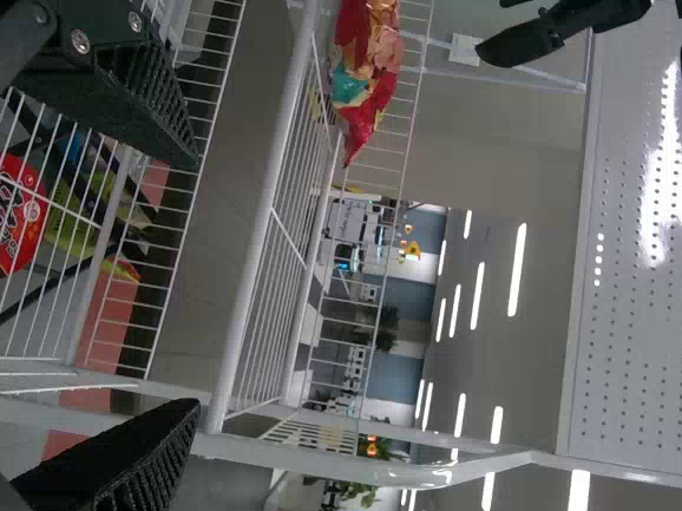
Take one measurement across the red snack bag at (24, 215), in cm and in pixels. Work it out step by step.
True size ≈ 11.7 cm
Edges: (24, 166), (24, 267)
Size in pixels = 267 - 166 = 101 px
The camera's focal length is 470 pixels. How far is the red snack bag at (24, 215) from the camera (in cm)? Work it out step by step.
Distance = focal length * true size / size in pixels = 470 * 11.7 / 101 = 54.4 cm
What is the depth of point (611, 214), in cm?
62.9
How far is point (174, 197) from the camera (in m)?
0.62
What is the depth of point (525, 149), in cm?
176.2
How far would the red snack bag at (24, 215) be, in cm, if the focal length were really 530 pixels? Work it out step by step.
Distance = focal length * true size / size in pixels = 530 * 11.7 / 101 = 61.4 cm
